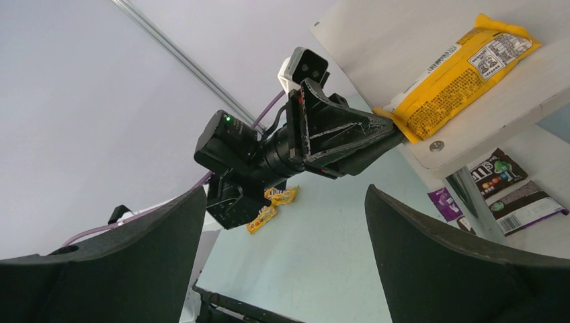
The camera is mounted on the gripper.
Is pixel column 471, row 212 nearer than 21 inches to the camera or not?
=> Yes.
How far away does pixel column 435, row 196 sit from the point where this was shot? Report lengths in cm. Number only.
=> 50.9
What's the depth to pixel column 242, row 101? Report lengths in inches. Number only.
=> 48.2
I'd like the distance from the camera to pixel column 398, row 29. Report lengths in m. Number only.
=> 0.389
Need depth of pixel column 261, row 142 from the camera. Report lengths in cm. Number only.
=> 35.8
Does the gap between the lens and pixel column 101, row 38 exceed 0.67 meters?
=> Yes.
